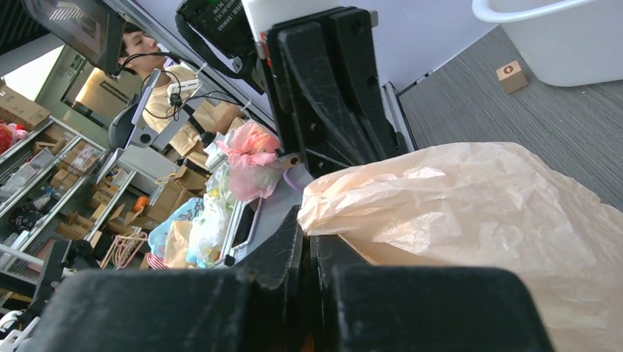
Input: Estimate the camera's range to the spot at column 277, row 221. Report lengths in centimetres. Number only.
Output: 74.5
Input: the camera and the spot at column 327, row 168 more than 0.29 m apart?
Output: no
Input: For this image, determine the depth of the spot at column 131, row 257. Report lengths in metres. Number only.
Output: 3.396
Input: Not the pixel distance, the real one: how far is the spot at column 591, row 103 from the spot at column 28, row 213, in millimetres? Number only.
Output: 4433
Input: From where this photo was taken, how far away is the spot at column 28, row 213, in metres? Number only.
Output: 3.285
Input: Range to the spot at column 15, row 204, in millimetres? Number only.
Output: 3264
